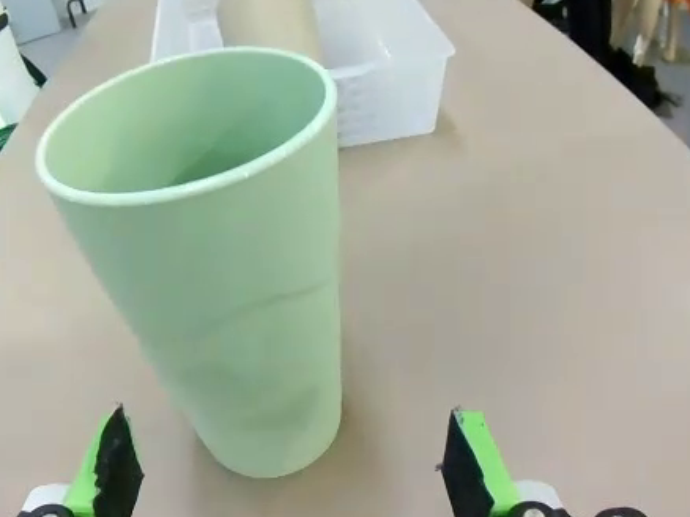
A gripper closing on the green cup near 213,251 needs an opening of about 7.0 centimetres.
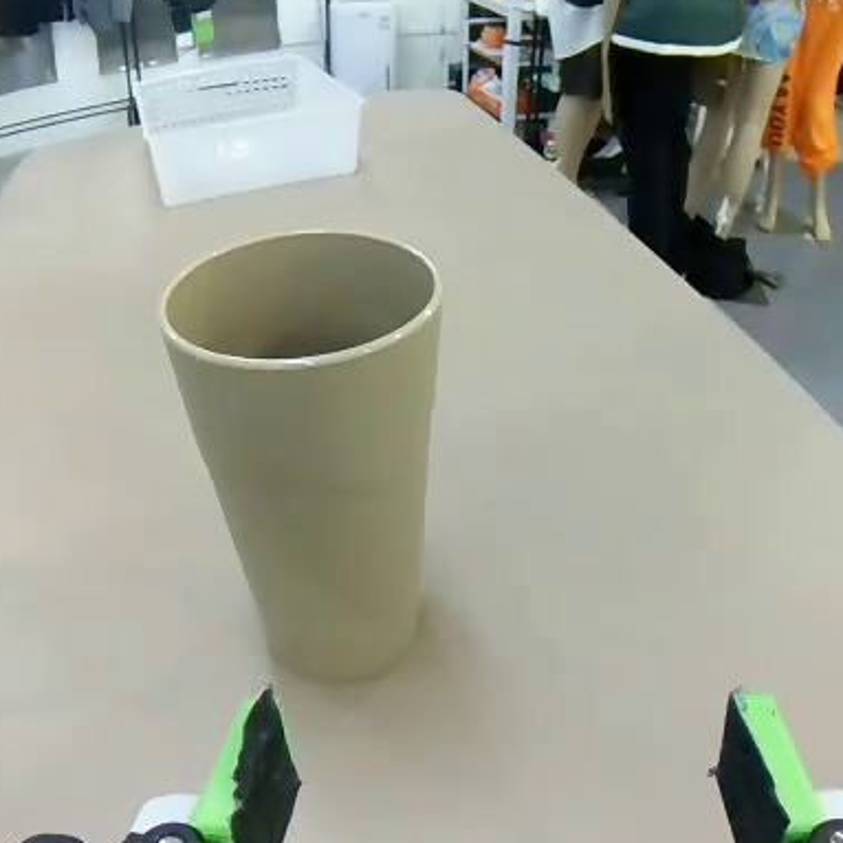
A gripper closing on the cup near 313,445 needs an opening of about 7.4 centimetres.
